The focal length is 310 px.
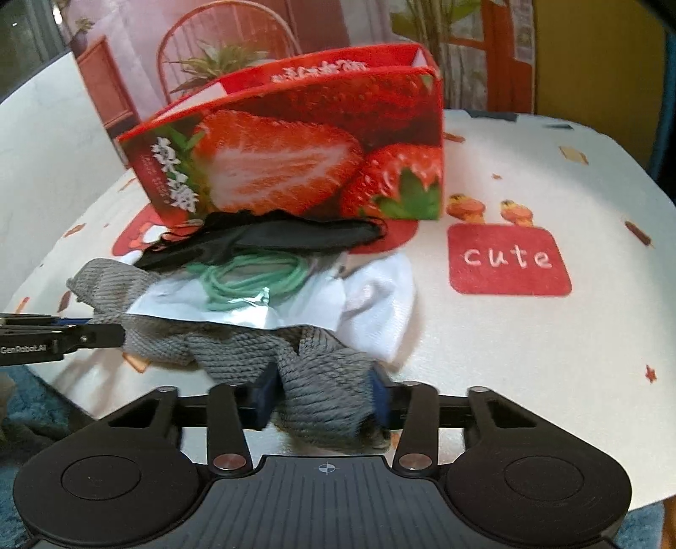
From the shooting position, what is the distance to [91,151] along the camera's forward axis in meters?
0.925

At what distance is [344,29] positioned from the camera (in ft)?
1.597

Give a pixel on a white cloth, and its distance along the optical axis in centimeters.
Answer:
(380,304), 17.8 centimeters

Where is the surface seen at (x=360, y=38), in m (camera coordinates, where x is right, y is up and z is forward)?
(0.080, 0.536, 0.496)

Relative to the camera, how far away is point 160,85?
658mm

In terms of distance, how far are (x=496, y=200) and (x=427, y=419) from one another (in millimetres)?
258

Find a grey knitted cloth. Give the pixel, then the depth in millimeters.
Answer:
(237, 342), 166 millimeters

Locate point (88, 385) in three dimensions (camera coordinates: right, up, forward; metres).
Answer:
(-0.203, -0.079, 0.210)

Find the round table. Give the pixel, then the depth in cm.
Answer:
(549, 338), 15.8 cm

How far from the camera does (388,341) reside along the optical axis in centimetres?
16.9

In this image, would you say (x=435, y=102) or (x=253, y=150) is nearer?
(x=435, y=102)

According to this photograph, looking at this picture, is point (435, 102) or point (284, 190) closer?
point (435, 102)

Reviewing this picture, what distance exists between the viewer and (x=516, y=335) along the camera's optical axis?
16.6 centimetres

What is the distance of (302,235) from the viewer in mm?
240

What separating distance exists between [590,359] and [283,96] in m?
0.275

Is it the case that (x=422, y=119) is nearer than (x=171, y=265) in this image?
Yes

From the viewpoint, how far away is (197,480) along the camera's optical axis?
4.8 centimetres

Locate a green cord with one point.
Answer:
(254,279)

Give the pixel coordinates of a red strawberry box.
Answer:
(296, 156)

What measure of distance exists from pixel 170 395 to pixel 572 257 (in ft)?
0.896

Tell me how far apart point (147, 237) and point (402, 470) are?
0.393 metres

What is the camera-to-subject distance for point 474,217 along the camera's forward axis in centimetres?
24.6
